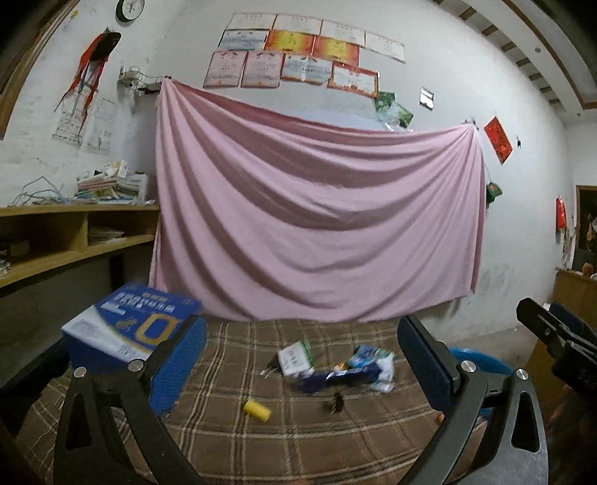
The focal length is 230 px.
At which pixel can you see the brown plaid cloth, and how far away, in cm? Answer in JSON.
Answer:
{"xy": [299, 440], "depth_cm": 17.1}

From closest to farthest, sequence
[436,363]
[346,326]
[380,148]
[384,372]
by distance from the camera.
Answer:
[436,363], [384,372], [346,326], [380,148]

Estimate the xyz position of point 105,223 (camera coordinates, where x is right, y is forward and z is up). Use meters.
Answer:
(-0.813, 0.699, 0.118)

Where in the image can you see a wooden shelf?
(67, 239)

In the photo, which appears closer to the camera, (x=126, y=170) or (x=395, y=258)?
(x=126, y=170)

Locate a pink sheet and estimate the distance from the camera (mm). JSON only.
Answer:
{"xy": [318, 223], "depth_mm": 1011}

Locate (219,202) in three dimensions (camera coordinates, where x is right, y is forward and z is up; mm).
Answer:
(-334, 901, 204)

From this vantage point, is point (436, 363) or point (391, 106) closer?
point (436, 363)

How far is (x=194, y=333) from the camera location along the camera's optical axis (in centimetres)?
9.2

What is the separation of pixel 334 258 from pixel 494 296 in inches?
56.13

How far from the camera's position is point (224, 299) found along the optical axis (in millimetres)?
933

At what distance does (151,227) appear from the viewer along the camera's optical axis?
858 mm

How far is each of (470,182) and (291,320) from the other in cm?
131.8

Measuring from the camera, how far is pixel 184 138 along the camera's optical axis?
0.830 m

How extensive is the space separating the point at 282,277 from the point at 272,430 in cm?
79.7

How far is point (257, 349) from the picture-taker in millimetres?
353

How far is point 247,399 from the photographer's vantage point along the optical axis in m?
0.229

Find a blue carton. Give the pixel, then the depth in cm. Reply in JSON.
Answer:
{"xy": [124, 332], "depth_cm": 19.2}

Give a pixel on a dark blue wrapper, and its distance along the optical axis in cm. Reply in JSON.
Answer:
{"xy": [335, 378], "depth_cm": 26.6}

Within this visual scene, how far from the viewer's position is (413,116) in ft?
3.361

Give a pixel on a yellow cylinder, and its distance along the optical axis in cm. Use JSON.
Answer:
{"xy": [257, 410], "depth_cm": 20.4}

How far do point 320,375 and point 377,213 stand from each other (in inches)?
35.65

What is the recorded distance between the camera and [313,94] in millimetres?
961
